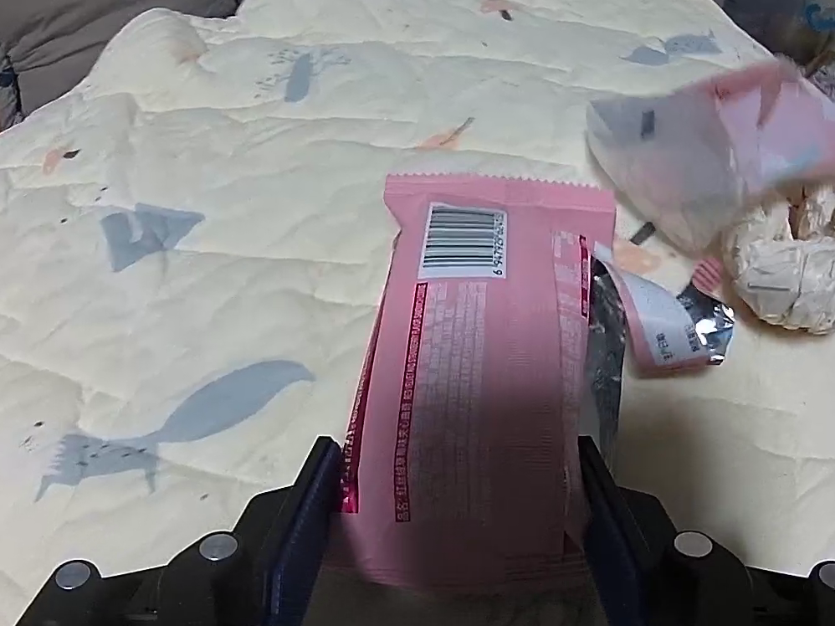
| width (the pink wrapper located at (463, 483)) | 5.0 centimeters |
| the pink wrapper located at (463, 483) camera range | 10.2 centimeters |
